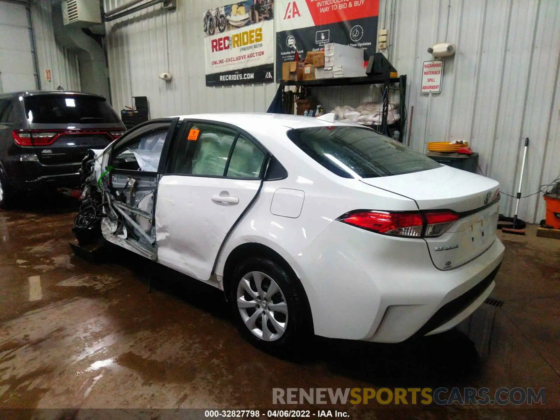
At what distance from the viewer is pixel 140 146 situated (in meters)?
3.35

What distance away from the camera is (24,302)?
3.01 m

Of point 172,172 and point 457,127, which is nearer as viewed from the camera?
point 172,172

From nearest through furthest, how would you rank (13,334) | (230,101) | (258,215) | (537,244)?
1. (258,215)
2. (13,334)
3. (537,244)
4. (230,101)

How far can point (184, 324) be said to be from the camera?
264 centimetres

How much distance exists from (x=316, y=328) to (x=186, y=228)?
3.71 feet

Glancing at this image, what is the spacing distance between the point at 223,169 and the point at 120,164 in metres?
1.47

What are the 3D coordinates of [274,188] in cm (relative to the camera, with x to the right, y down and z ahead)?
(-3, -12, 212)

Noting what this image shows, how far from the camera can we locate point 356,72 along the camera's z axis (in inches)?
210

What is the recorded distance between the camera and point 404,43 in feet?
17.2

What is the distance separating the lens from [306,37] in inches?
242

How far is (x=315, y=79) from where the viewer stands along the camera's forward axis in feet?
17.9

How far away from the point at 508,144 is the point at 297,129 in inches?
143

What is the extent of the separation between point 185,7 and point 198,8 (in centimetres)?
46

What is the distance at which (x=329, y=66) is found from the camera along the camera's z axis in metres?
5.20

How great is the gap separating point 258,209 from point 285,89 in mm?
4771

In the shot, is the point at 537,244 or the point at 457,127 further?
the point at 457,127

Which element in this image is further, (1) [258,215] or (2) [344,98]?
(2) [344,98]

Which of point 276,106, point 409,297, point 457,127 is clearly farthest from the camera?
point 276,106

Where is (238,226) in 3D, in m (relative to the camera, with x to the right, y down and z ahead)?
(-0.24, 0.10, 2.25)

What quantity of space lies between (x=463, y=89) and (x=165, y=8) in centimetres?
673

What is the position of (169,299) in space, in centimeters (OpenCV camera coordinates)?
(-87, 70, 302)

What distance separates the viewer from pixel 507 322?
2635 mm
